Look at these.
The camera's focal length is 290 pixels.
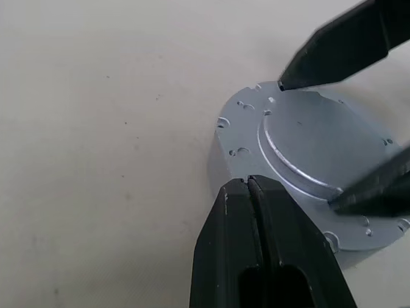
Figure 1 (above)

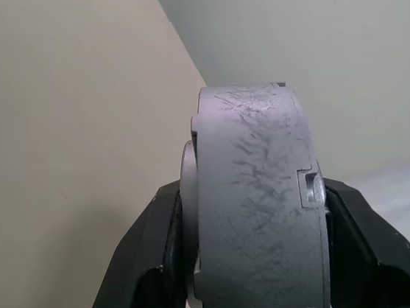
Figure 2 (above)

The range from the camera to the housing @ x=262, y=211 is 7 cm.
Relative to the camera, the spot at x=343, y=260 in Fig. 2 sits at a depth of 7 cm.
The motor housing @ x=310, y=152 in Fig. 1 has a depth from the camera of 12 cm.
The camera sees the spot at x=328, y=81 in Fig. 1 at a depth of 14 cm.
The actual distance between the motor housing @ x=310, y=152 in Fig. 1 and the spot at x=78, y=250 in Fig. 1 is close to 10 cm.
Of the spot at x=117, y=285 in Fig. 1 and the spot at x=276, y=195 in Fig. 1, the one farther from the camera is the spot at x=117, y=285 in Fig. 1.
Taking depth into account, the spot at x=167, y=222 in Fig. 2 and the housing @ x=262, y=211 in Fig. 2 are 2 cm apart.
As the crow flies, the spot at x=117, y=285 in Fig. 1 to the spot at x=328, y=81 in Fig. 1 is 13 cm.
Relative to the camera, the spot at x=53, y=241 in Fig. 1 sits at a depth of 11 cm.
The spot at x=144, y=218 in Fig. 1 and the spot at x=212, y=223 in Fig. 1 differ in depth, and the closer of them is the spot at x=212, y=223 in Fig. 1.
